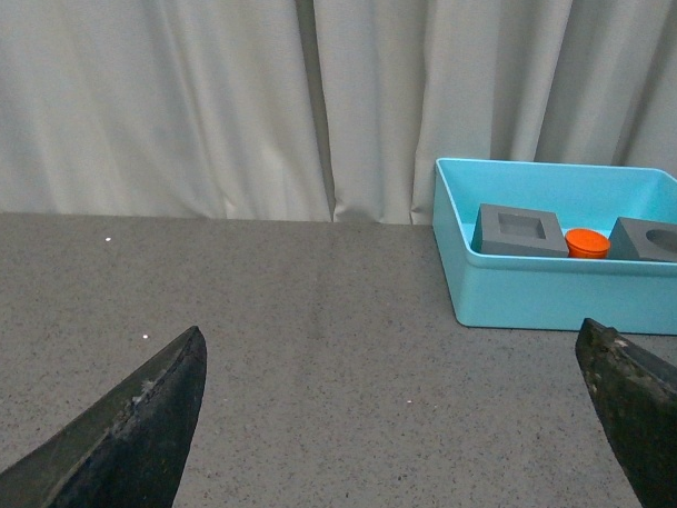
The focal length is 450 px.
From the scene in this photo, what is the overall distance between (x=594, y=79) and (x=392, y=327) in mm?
419

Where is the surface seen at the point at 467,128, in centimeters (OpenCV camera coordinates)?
(17.1, -16.7, 58.6)

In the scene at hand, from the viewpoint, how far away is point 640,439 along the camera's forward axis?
80 millimetres

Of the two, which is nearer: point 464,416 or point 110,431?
point 110,431

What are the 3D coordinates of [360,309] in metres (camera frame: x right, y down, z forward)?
(0.026, 0.064, 0.509)

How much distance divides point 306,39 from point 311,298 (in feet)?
1.036

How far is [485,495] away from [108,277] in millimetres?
477

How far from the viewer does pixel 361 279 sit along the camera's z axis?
55.6 cm

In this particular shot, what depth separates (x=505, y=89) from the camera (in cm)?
57.9

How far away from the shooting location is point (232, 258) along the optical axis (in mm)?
588

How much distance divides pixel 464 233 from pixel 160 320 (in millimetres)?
338

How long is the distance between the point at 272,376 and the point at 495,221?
30.1cm

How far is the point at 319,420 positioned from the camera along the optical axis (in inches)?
15.17

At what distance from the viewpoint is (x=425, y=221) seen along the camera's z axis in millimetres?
676

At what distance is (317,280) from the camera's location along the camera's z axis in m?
0.553

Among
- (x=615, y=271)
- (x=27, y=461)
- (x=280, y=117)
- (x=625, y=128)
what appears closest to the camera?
(x=27, y=461)

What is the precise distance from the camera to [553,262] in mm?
420

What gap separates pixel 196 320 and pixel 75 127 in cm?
33.7

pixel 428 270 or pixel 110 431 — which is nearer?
pixel 110 431

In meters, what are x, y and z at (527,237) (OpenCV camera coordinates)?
(0.208, -0.018, 0.484)

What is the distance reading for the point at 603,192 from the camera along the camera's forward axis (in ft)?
2.078

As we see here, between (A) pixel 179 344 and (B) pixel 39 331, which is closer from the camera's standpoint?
(A) pixel 179 344

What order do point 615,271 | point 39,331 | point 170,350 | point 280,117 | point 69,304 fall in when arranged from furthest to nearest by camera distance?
point 280,117 > point 69,304 > point 39,331 > point 615,271 > point 170,350
